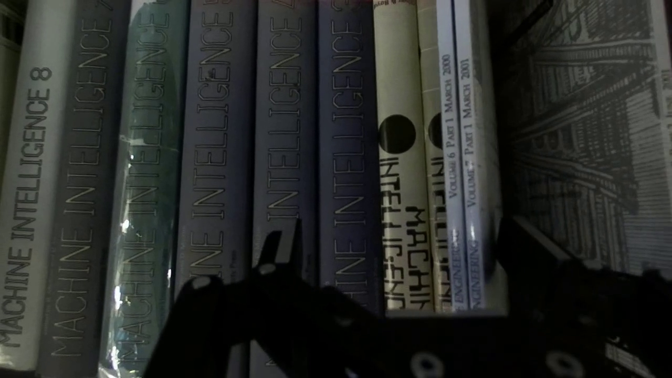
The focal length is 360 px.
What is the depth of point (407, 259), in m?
0.207
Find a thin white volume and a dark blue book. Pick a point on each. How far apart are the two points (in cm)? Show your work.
Thin white volume: pixel (31, 167), depth ≈ 22.8 cm
Dark blue book: pixel (350, 232), depth ≈ 21.0 cm
Difference across the image ≈ 20.5 cm
Depth difference = 22.8 - 21.0 = 1.8 cm
Straight-line distance = √(difference across the image² + depth difference²) = √(20.5² + 1.8²) = 20.6 cm
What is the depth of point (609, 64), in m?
0.152
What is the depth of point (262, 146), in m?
0.217
